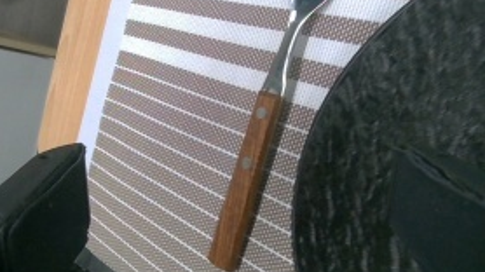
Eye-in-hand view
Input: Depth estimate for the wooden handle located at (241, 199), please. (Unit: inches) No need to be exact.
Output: 8 inches
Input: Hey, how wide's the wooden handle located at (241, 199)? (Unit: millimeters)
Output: 14 millimeters
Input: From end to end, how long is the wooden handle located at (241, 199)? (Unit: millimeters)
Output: 96 millimeters
